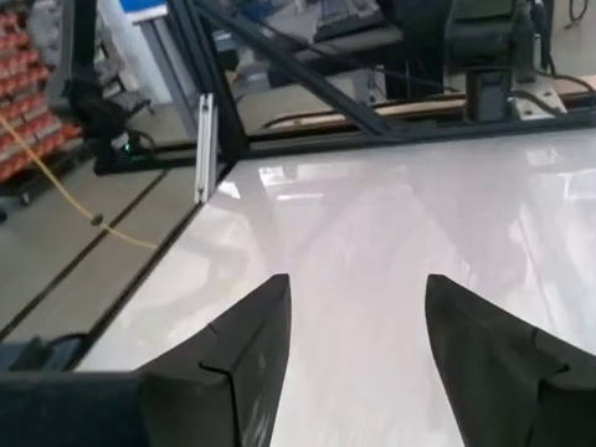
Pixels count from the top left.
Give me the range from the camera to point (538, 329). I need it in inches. 2.8 in
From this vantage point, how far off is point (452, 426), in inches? 9.1 in
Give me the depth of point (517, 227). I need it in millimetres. 355 mm
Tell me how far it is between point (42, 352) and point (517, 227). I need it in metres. 0.425 m
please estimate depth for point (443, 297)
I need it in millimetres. 88 mm
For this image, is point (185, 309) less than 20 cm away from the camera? No
